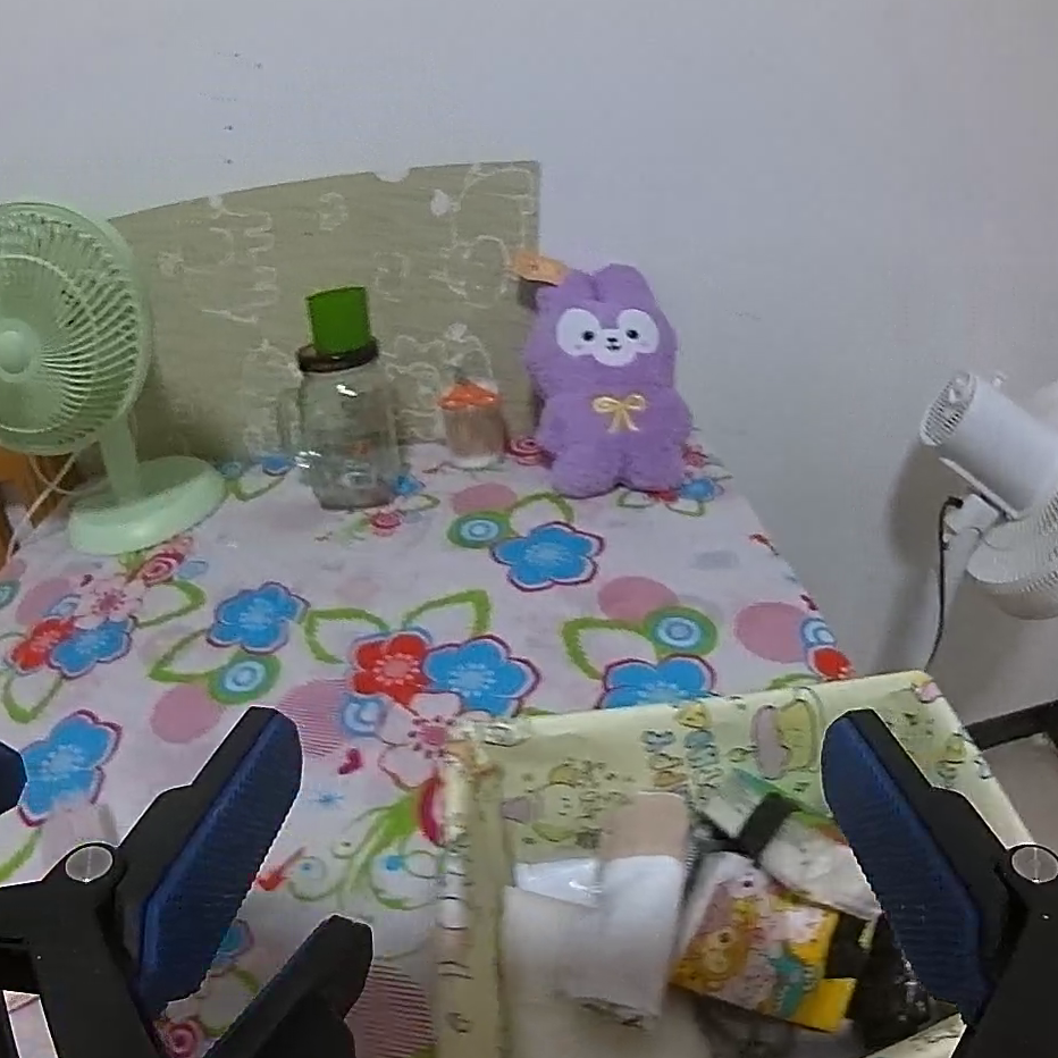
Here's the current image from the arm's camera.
With a depth crop keeping only points farther than some threshold, which of the purple plush toy or the green desk fan could be kept while the other is removed?
A) the green desk fan
B) the purple plush toy
B
Which way must the camera pan, right or left, for the green lid to arrive at the middle of the frame?
A) right
B) left
B
In the image, which direction should the green lid be nudged to increase its distance from the green desk fan, right or left?
A) left
B) right
B
Pulling the green desk fan to centre it in the picture: is the leading edge its left or right side?
A) left
B) right
B
If the camera faces along -z, as in OpenGL, which would have the smaller z coordinate, the green desk fan or the purple plush toy?
A) the green desk fan
B) the purple plush toy
B
